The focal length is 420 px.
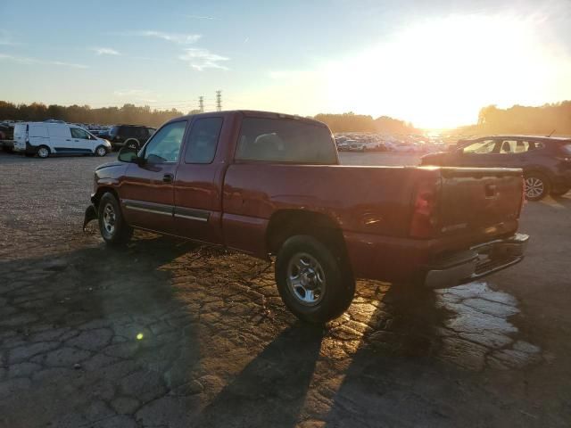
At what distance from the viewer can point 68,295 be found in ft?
13.6

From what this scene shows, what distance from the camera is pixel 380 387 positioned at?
2.71 metres

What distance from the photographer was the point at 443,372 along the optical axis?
2.90 m

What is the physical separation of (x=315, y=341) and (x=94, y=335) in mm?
1755

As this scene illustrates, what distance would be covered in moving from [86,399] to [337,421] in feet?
4.90

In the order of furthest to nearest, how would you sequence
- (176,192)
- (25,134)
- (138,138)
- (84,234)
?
(138,138)
(25,134)
(84,234)
(176,192)

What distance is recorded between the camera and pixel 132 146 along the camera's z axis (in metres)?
5.65

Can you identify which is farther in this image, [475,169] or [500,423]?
[475,169]

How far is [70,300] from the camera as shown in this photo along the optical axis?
402 centimetres

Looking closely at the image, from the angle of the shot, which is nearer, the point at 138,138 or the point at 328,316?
the point at 328,316

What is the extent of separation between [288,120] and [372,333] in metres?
2.53

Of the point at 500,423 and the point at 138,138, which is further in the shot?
the point at 138,138

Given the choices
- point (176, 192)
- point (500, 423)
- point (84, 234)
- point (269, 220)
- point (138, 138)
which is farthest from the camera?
point (138, 138)

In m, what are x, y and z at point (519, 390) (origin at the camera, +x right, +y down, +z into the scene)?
(1.49, 1.12, 2.69)

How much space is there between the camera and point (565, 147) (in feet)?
33.5

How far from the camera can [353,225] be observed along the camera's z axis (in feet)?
10.5

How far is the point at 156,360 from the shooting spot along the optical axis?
9.78ft

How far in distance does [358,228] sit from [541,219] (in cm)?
681

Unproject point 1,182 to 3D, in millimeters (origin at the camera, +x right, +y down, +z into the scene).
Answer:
(-8551, -953, 12672)

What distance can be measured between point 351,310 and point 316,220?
40.5 inches

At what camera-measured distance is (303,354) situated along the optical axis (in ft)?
10.2

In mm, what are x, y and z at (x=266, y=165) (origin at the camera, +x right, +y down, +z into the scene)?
(-174, -442, 3830)

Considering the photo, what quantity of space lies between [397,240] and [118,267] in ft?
11.7
